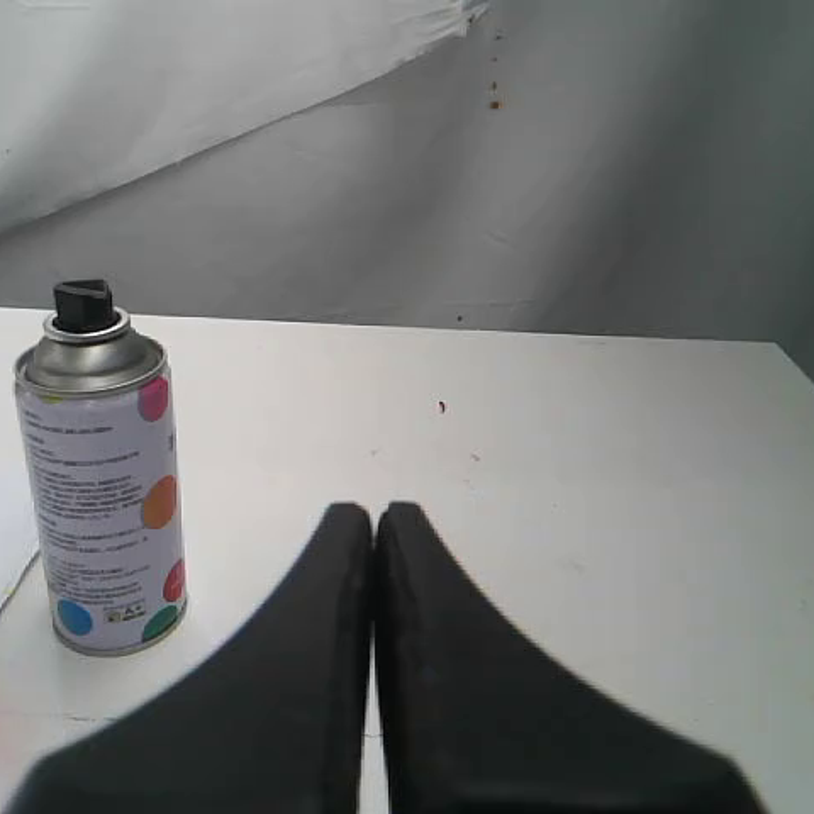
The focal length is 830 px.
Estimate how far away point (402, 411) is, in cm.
58.0
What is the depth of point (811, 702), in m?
0.37
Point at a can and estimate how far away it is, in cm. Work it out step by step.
Position in the image: (102, 492)
Edges: (83, 280), (117, 655)
Apparent span = √((117 − 83)² + (655 − 280)²) = 377 px
True span ≈ 16.5 cm
Depth = focal length × true span / apparent span = 830 × 16.5 / 377 = 36.3 cm
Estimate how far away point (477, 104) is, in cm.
91.6
